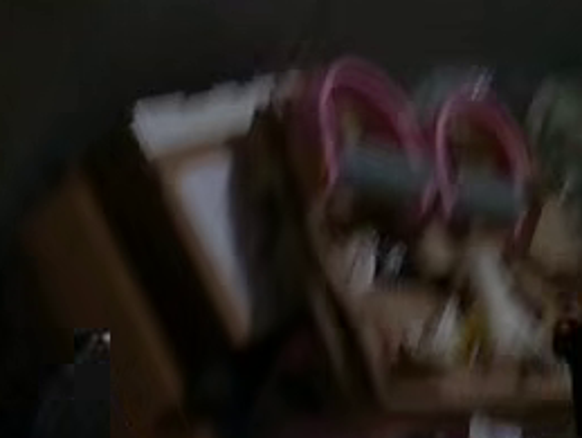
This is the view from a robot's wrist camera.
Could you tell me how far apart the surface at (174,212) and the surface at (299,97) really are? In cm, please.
About 14.5 cm apart.
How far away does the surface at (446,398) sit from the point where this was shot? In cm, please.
I'd estimate 71.1 cm.
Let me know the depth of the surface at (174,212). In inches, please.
I'd say 29.7 in.
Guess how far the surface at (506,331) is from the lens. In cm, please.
I'd estimate 79.6 cm.
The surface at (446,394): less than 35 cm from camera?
no
